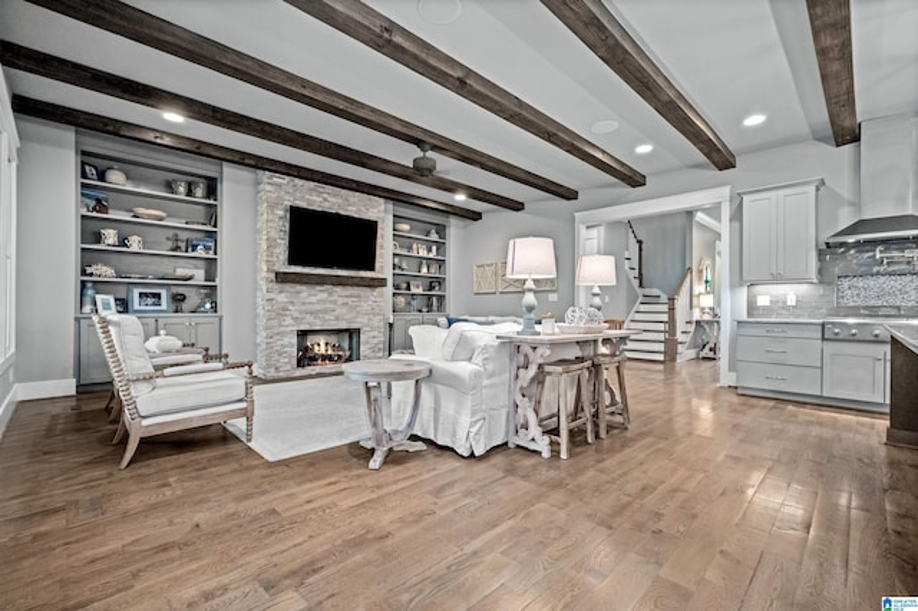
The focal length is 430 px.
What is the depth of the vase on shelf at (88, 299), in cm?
477.7
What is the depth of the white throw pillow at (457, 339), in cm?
301.4
